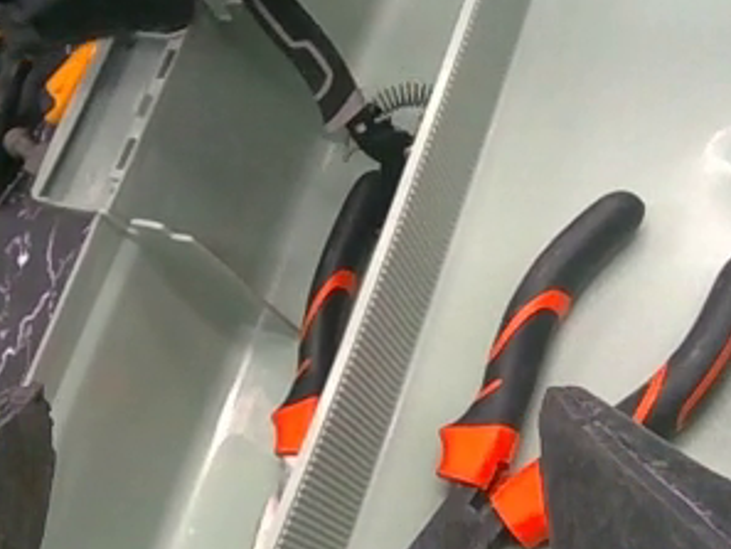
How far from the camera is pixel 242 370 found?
1.558 feet

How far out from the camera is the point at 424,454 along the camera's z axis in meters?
0.305

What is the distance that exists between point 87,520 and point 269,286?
135 mm

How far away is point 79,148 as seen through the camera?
44.9 centimetres

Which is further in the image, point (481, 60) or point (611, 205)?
point (481, 60)

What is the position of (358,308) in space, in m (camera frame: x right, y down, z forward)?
(-0.003, 0.010, 0.306)

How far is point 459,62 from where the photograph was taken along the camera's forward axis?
1.084ft

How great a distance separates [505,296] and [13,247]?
0.335 m

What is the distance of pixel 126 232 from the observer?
412 millimetres

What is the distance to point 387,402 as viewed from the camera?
312 mm

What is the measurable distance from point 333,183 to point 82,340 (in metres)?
0.151

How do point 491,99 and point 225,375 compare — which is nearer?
point 491,99

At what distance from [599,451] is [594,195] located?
0.207 metres

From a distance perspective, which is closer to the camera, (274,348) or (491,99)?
(491,99)

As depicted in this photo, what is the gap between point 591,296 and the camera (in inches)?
11.99

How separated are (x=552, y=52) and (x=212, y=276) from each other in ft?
0.560

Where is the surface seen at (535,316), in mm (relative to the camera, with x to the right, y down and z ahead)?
(46, 11, 295)

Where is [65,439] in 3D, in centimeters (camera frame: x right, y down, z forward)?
(-11.3, 6.2, 39.5)

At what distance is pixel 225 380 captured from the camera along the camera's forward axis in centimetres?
47.0

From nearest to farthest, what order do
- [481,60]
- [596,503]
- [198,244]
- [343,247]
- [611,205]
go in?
1. [596,503]
2. [611,205]
3. [481,60]
4. [198,244]
5. [343,247]

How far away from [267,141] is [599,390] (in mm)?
230

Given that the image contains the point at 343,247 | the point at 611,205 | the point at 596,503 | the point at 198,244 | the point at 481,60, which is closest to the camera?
the point at 596,503

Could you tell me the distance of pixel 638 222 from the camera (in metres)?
0.303
